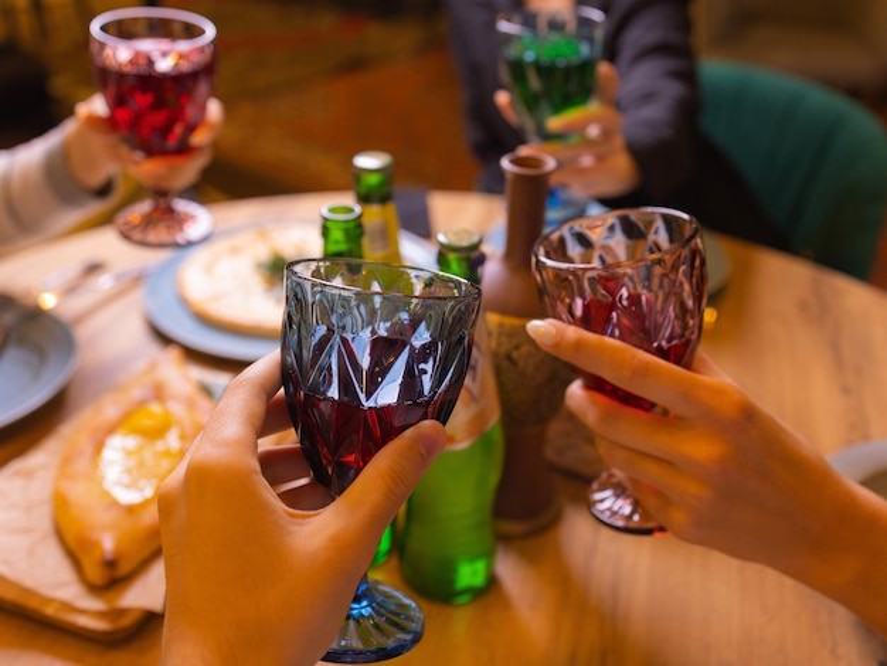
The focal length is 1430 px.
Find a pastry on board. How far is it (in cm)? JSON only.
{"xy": [126, 465], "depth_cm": 86.1}
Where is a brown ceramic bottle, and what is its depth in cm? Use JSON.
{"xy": [522, 354], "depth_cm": 84.0}
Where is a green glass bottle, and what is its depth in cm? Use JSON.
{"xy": [458, 471], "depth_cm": 79.8}
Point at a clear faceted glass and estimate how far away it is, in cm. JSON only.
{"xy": [371, 394], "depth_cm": 68.6}
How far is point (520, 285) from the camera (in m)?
0.840
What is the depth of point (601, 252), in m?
0.814
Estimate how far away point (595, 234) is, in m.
0.807
